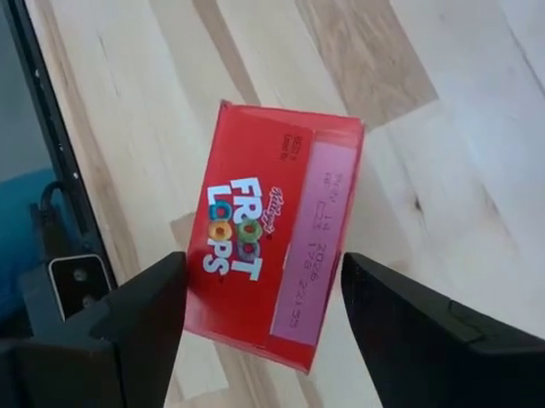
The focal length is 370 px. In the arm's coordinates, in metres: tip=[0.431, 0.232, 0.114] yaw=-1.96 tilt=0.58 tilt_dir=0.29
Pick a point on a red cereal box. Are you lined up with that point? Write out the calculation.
Red cereal box: at (277, 192)
Going straight down, the gripper lands at: (268, 269)
Error right in the picture ~ 0.005 m
Error up in the picture ~ 0.023 m
Picture right, in the arm's axes = (cos(yaw), sin(yaw)) = (cos(-1.96), sin(-1.96)) = (-0.379, -0.925)
Picture up, in the arm's axes = (-sin(yaw), cos(yaw)) = (0.925, -0.379)
Move = error right * picture right + error up * picture up = 0.005 * (-0.379, -0.925) + 0.023 * (0.925, -0.379) = (0.019, -0.013) m
Target = tip + move = (0.431, 0.232) + (0.019, -0.013) = (0.450, 0.219) m
Distance to move = sqrt(0.019**2 + (-0.013)**2) = 0.023 m
Lined up (within 0.02 m)? 0.023 >= 0.02, so no
